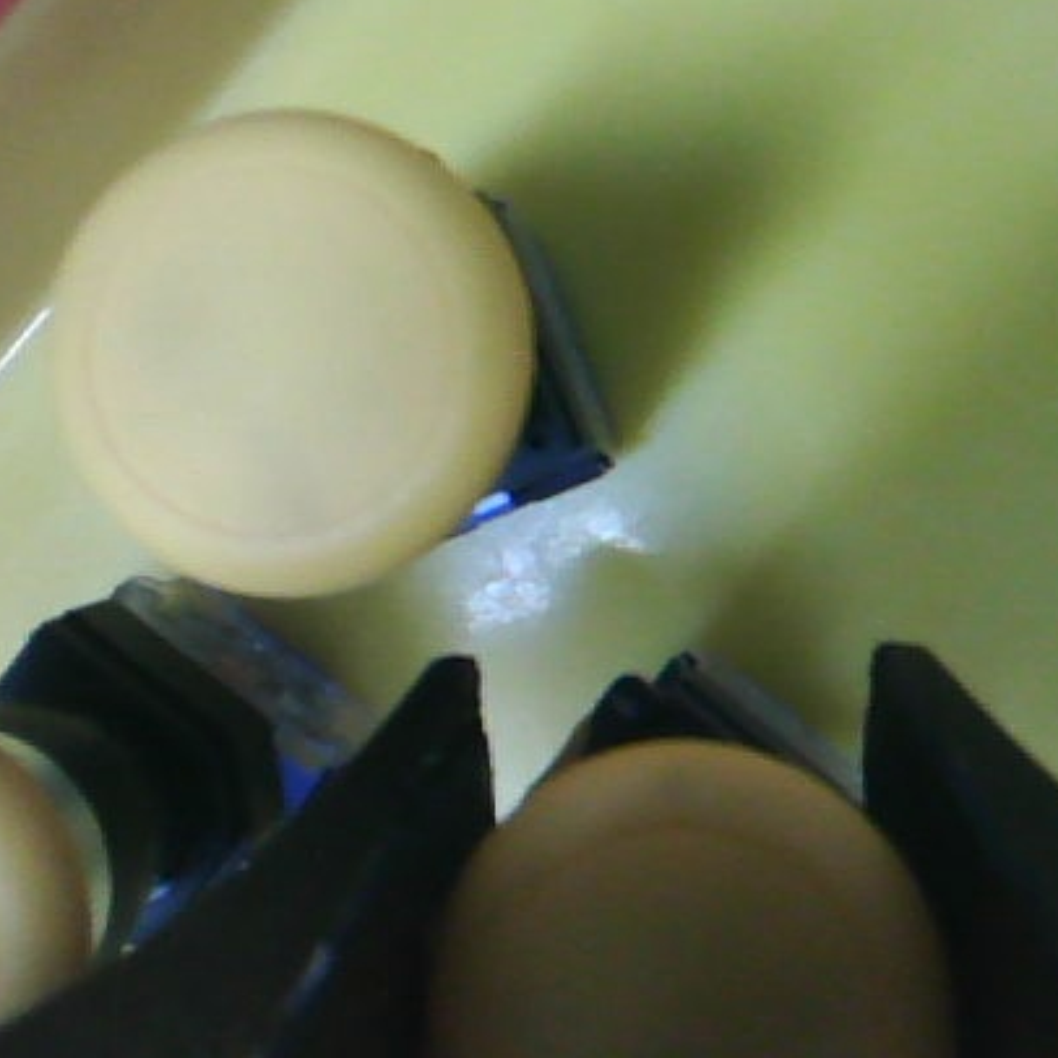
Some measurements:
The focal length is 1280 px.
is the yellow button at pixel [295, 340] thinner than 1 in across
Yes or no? No.
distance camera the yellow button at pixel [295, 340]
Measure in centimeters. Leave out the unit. 9.9
